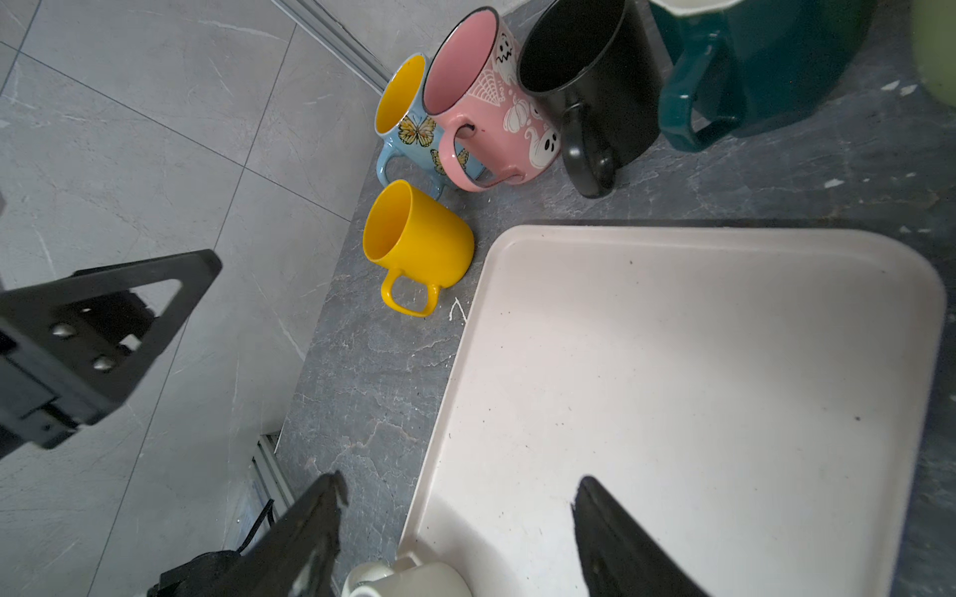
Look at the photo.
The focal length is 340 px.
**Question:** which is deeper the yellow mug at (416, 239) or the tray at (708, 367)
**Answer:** That would be the yellow mug.

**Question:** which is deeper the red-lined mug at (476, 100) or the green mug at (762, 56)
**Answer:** That would be the red-lined mug.

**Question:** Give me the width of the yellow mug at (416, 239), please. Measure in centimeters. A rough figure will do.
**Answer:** Close to 11 centimeters.

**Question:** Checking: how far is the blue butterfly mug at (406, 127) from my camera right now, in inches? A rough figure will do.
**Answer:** 13 inches from the camera.

